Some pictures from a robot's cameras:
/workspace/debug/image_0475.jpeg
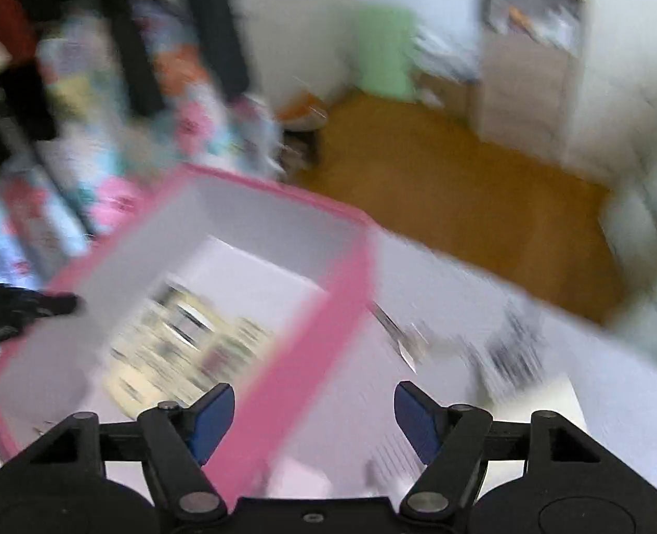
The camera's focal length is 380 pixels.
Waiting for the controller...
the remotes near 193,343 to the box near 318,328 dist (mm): 136
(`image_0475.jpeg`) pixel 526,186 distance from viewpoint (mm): 1619
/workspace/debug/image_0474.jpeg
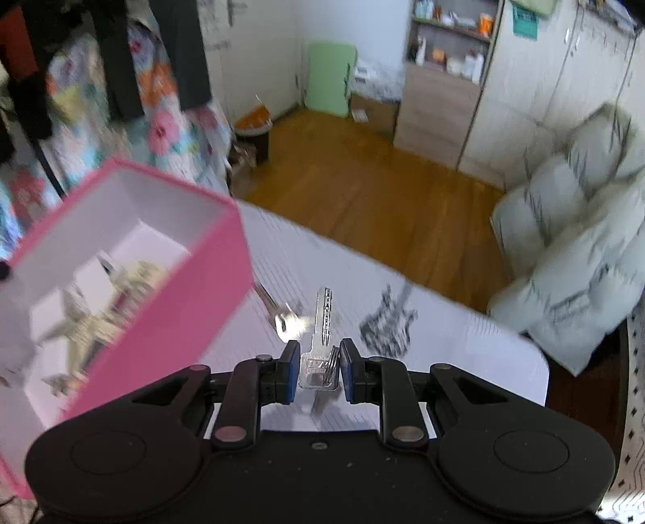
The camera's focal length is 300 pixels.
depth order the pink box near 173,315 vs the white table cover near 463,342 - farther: white table cover
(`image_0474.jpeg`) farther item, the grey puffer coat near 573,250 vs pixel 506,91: pixel 506,91
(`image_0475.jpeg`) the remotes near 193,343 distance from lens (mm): 324
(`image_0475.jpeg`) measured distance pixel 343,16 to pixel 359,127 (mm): 785
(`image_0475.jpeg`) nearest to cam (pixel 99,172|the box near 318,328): box near 318,328
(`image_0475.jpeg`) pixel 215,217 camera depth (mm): 407
